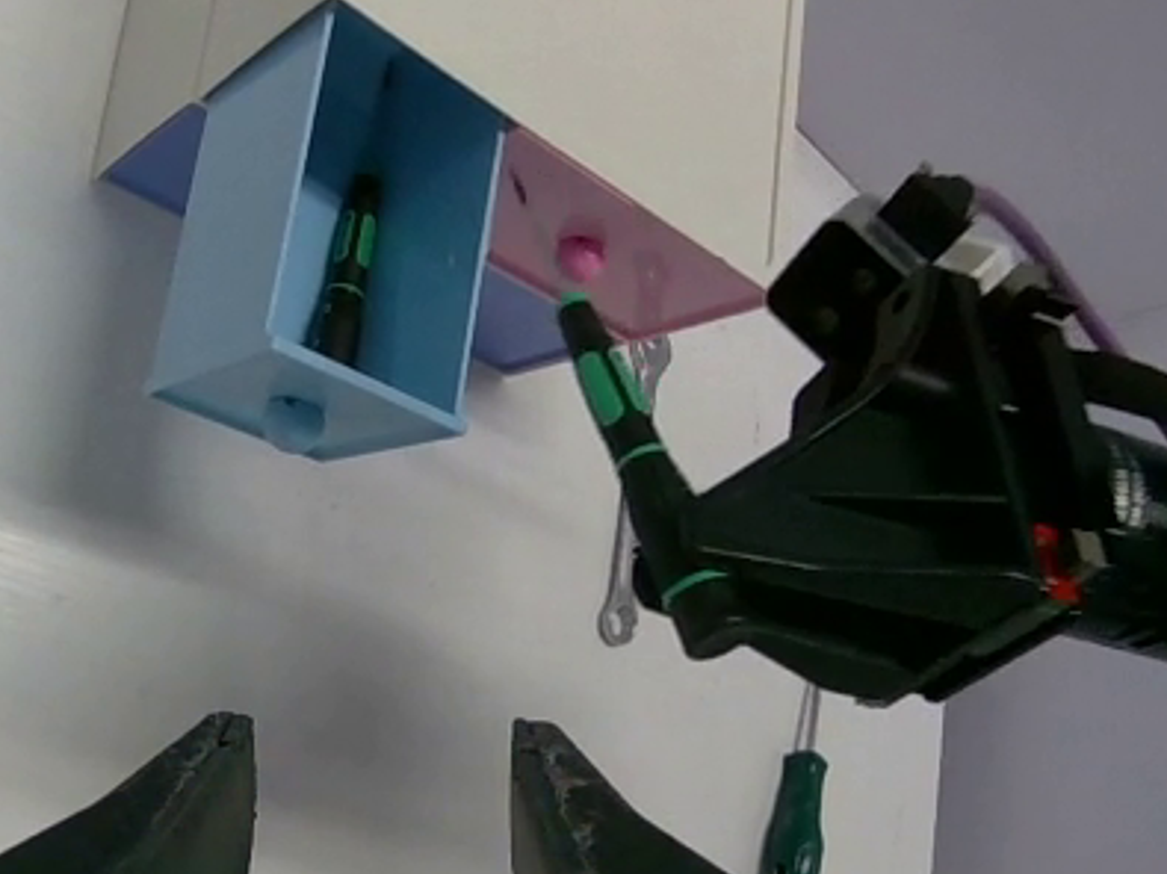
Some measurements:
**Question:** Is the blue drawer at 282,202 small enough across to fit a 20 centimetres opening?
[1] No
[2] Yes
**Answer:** [2] Yes

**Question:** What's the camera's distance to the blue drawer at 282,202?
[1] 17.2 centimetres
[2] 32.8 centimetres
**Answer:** [2] 32.8 centimetres

